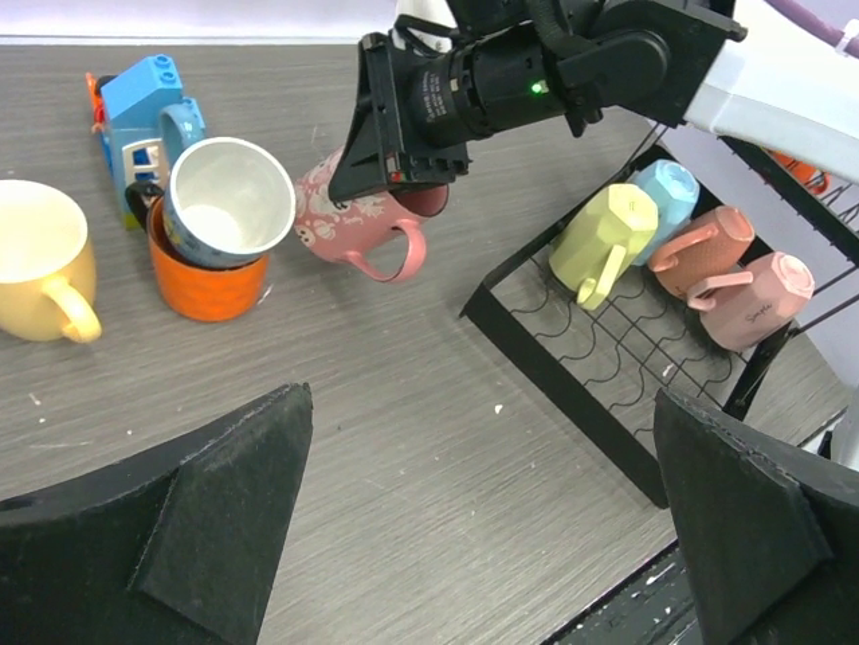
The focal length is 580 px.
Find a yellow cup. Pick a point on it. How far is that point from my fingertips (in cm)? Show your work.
Where the fingertips would meet: pixel (481, 396), depth ≈ 14.9 cm
Yellow cup: pixel (7, 229), depth ≈ 37.4 cm
Ahead = object depth - fingertip depth = 37.4 - 14.9 = 22.5 cm
Right of the fingertips ≈ -31.3 cm
Down from the fingertips ≈ -8.1 cm
Total distance = sqrt(ahead^2 + right^2 + down^2) = sqrt(22.5^2 + (-31.3)^2 + (-8.1)^2) = 39.4 cm
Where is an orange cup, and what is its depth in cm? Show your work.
Pixel: (212, 296)
Edge pixels: (148, 244), (255, 301)
Size in pixels = sqrt((255 - 148)^2 + (301 - 244)^2) = 121 px
Actual size ≈ 9.1 cm
Depth = focal length * actual size / size in pixels = 580 * 9.1 / 121 = 43.6 cm
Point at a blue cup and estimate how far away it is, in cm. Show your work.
Pixel: (228, 202)
Edge pixels: (167, 187), (293, 183)
Size in pixels = sqrt((293 - 167)^2 + (187 - 183)^2) = 126 px
Actual size ≈ 8.1 cm
Depth = focal length * actual size / size in pixels = 580 * 8.1 / 126 = 37.3 cm
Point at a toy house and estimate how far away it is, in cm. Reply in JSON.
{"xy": [129, 94], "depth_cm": 40.9}
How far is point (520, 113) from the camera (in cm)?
34.8
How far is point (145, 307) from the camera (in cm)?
47.8
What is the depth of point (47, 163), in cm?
50.5
